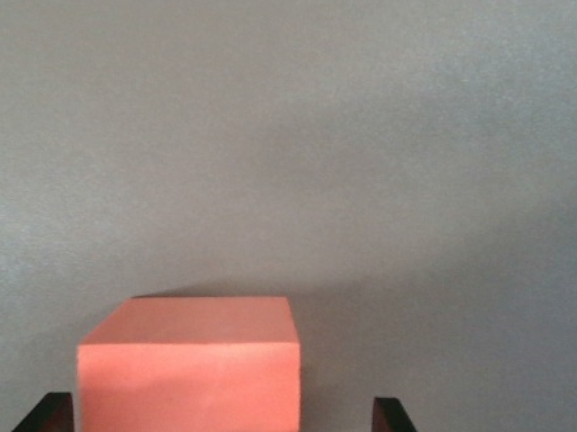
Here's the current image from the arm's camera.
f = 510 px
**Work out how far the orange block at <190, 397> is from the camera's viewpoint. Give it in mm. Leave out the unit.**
138

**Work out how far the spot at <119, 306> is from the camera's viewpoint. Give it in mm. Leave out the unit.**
177

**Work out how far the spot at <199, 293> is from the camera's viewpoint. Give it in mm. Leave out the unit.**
194

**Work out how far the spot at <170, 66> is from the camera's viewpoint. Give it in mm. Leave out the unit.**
189

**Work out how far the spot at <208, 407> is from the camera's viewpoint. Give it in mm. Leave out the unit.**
139

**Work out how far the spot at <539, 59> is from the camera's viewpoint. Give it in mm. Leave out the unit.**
198

